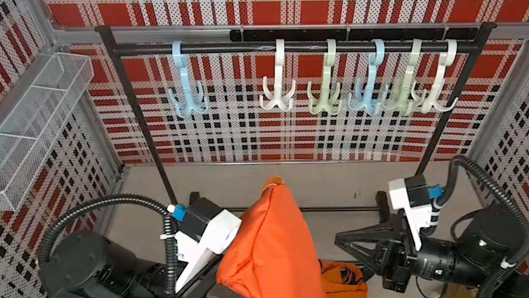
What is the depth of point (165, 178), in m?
0.86
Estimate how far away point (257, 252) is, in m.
0.37
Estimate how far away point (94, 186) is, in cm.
115.3
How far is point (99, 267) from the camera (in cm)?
33.0
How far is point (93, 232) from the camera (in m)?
0.35
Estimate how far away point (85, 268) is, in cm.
33.0
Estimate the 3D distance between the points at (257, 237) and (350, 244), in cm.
21.3
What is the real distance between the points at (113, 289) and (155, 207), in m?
0.09
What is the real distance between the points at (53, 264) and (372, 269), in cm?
38.4
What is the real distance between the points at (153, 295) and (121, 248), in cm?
5.8
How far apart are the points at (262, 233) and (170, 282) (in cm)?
9.9
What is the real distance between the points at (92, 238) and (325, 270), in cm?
68.6
